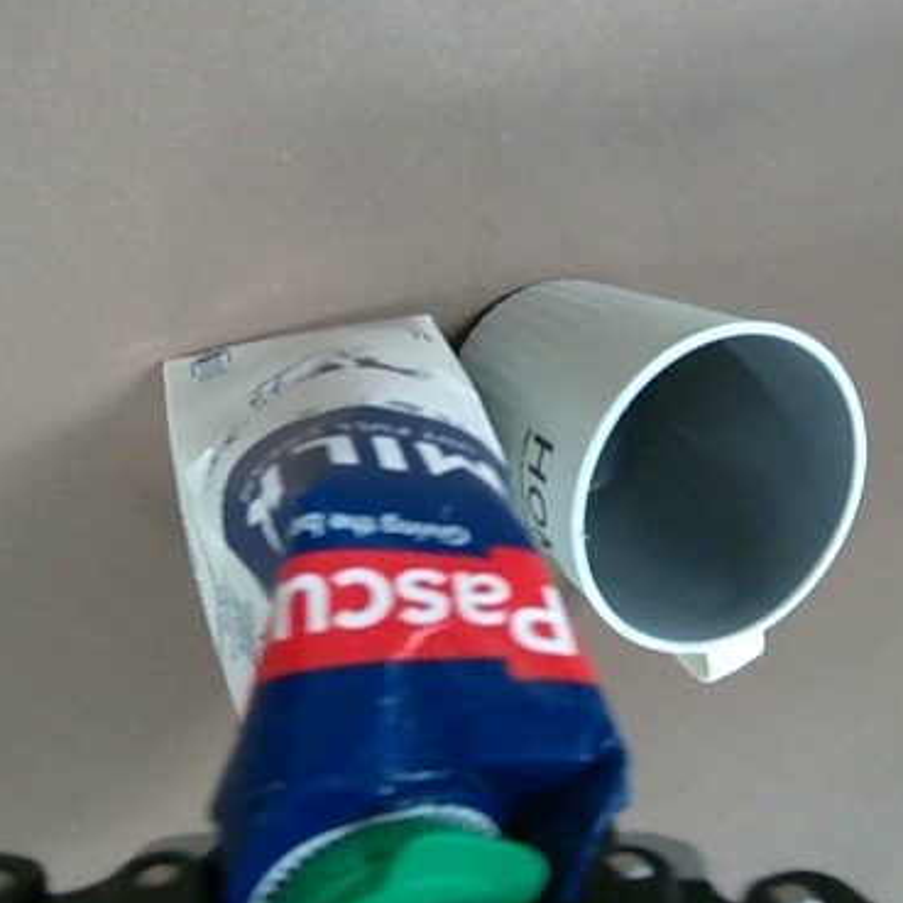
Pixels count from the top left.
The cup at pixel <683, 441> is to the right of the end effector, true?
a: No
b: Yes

b: Yes

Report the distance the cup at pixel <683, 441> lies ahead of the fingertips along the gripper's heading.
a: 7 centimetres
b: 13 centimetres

b: 13 centimetres

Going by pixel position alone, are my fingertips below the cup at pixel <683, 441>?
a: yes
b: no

a: yes

